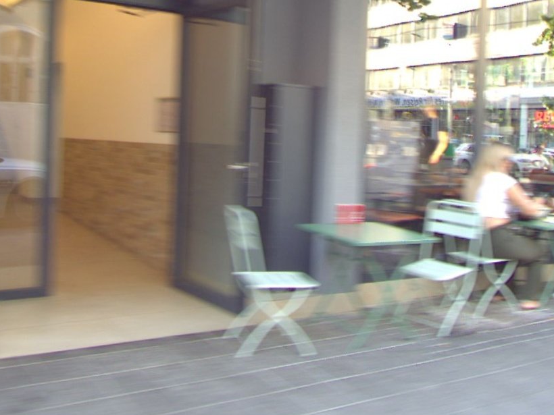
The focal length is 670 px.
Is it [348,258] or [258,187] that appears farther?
[258,187]

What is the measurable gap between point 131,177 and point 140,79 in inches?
39.6

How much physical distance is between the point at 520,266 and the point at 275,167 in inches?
90.2

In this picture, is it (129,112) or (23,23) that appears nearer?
(129,112)

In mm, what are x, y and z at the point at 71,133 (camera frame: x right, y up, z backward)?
(-2730, 930, -8596)

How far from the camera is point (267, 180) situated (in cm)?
513

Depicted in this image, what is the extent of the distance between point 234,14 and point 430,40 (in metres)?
42.7

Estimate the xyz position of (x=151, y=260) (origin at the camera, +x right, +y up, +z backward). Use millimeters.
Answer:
(-1234, -496, -6509)

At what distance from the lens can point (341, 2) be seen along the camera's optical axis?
509 centimetres

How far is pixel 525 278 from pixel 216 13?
334 cm

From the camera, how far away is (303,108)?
5.17 m

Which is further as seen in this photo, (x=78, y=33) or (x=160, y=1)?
(x=78, y=33)

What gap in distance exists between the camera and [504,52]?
135 ft

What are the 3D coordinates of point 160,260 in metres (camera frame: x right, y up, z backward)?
(-1.13, -0.48, -6.39)

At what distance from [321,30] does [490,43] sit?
130 ft

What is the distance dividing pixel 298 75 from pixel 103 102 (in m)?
3.13

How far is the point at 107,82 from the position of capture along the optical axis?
7443mm

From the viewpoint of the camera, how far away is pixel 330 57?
5.10 metres

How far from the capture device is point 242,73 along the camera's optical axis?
4823 millimetres

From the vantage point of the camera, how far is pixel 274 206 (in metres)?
5.15

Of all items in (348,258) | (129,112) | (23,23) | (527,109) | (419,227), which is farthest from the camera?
(527,109)

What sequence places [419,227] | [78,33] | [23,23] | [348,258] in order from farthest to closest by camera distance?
[23,23]
[78,33]
[419,227]
[348,258]

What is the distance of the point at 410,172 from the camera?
20.5 ft
